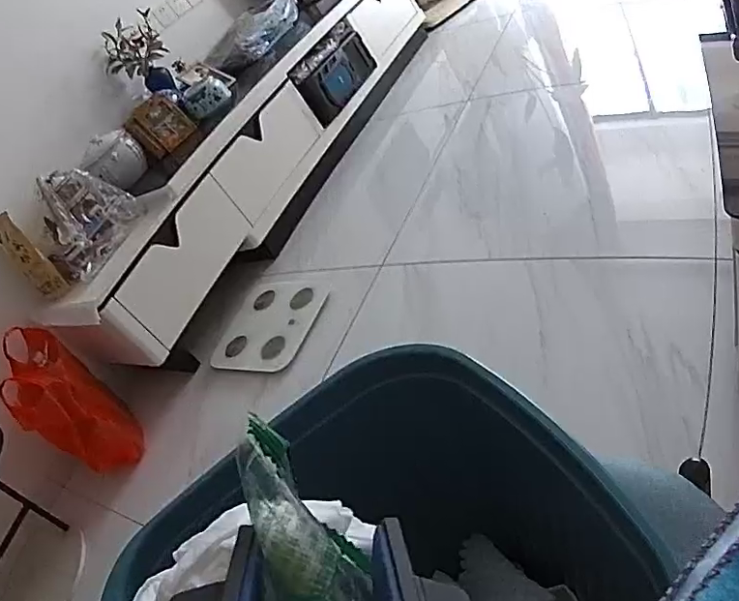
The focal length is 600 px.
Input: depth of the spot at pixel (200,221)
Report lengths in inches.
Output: 59.7 inches
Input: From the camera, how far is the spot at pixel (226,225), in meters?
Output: 1.580 meters
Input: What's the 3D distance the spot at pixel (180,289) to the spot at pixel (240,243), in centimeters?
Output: 23.7 centimeters
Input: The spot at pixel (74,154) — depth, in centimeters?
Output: 154.8 centimeters
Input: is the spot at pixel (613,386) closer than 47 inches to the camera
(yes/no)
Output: yes
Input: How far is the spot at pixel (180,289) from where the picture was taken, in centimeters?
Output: 145.8 centimeters
